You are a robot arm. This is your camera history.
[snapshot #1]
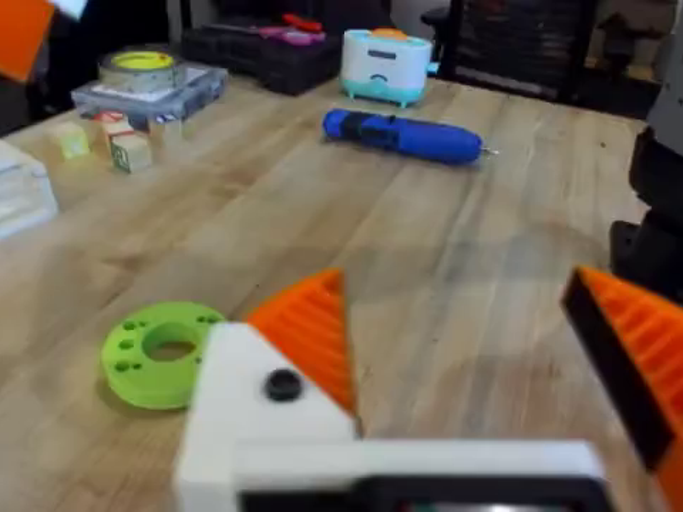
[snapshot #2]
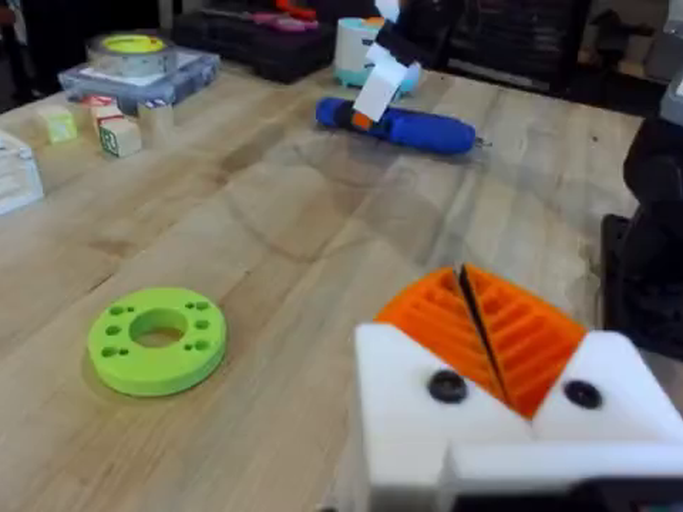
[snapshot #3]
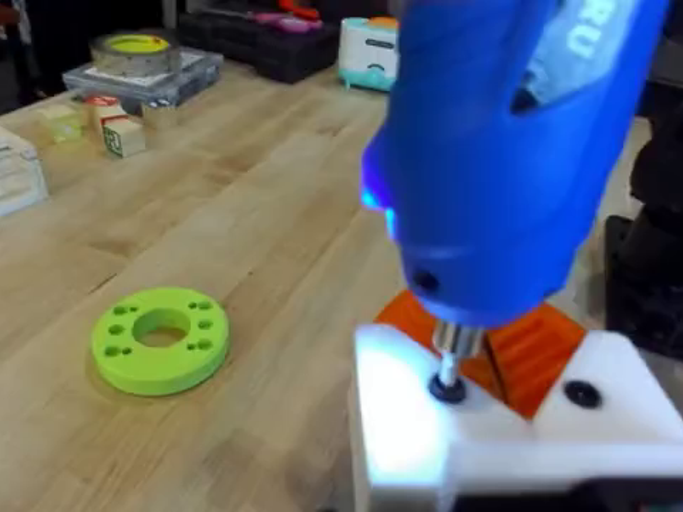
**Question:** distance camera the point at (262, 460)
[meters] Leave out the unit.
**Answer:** 0.304

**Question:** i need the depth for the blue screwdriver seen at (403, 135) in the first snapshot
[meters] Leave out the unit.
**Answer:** 0.652

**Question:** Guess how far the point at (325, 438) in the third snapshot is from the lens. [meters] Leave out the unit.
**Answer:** 0.320

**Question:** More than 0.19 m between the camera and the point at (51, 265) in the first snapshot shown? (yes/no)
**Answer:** Yes.

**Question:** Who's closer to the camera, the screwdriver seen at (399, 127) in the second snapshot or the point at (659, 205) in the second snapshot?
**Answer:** point at (659, 205) in the second snapshot

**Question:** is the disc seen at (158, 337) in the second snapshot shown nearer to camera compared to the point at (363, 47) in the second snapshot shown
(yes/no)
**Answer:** Yes.

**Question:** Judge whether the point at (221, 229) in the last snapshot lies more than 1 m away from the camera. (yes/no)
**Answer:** No.

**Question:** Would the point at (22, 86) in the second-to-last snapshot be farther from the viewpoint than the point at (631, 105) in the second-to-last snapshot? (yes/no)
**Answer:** Yes.

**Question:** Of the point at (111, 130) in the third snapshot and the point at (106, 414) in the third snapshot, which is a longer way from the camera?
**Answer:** point at (111, 130) in the third snapshot

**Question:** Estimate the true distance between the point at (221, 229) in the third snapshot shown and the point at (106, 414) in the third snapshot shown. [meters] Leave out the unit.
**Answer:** 0.211

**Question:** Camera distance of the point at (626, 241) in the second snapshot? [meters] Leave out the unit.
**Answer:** 0.462

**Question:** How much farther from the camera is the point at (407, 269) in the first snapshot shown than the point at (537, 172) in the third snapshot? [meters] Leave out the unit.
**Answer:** 0.364

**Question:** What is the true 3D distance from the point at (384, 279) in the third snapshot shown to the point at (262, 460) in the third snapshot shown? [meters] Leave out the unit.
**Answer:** 0.197

